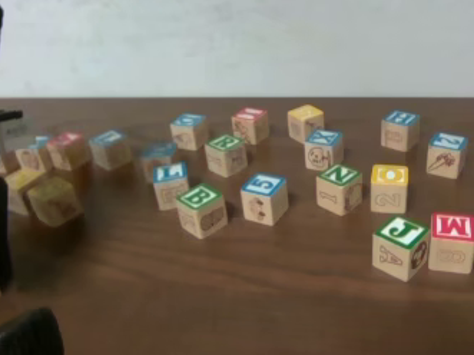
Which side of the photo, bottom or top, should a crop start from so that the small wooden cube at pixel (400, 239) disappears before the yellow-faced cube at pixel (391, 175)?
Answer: Bottom
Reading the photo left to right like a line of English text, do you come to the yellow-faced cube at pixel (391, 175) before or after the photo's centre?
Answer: After
